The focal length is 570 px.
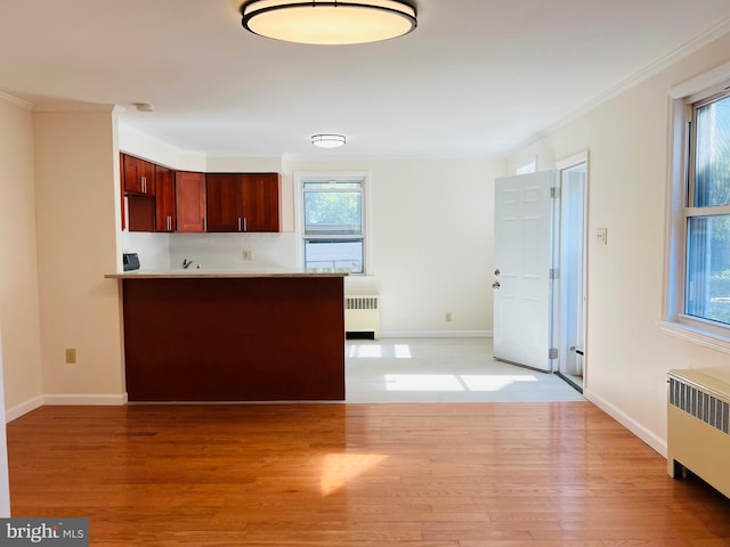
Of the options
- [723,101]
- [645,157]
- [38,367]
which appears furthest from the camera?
[38,367]

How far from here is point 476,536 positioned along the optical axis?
8.16ft

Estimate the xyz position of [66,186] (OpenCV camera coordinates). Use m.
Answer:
(-2.27, -0.66, 4.37)

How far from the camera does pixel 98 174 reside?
4.36 m

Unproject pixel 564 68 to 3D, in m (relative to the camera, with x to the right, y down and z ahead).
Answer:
(1.19, -1.23, 3.44)

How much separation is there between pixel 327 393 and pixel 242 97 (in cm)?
232

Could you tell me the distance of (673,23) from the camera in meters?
2.72

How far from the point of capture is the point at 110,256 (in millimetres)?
4406

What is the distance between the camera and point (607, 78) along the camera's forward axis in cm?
366

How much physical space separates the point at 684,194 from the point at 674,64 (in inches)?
28.8

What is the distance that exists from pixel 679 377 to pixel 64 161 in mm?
4350

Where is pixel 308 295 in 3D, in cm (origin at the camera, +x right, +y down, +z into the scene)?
(-44, 17, 448)

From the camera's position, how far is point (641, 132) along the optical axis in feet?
11.8

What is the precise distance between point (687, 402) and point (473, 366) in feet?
9.62

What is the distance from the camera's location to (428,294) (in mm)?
7281

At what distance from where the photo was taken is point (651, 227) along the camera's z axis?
11.4 ft

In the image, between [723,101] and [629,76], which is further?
[629,76]

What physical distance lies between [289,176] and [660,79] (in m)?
4.71

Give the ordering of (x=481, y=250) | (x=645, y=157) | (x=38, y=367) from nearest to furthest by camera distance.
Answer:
1. (x=645, y=157)
2. (x=38, y=367)
3. (x=481, y=250)

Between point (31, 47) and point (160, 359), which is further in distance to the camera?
point (160, 359)

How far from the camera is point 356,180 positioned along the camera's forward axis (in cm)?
731

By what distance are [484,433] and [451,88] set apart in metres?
2.31
